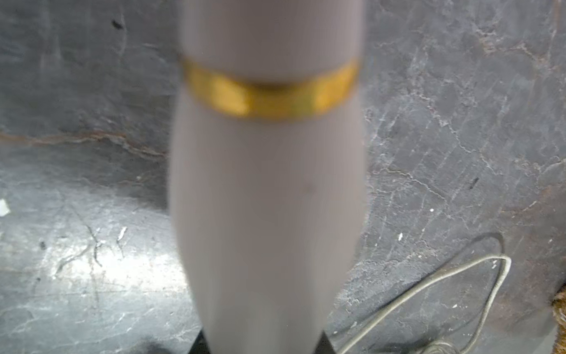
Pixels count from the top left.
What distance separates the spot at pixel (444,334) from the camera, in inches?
11.7 inches.

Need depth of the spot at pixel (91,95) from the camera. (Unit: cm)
7.3 centimetres.

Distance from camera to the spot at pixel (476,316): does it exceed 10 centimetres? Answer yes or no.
Yes.

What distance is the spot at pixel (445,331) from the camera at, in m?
0.296 metres.

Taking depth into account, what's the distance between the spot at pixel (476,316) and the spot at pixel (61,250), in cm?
38.6 centimetres.

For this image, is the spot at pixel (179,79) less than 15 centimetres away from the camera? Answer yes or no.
Yes.

